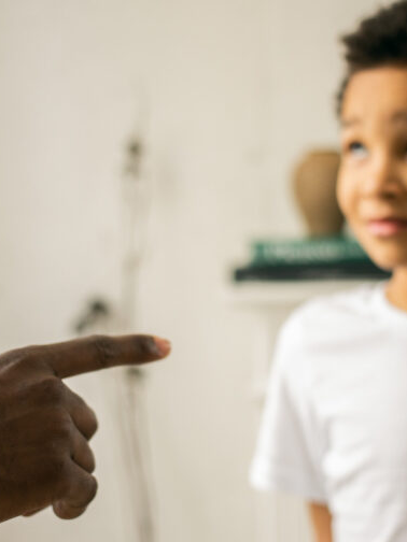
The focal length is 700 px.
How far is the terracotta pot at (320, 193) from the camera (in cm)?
123.8
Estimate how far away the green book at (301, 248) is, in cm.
124.0
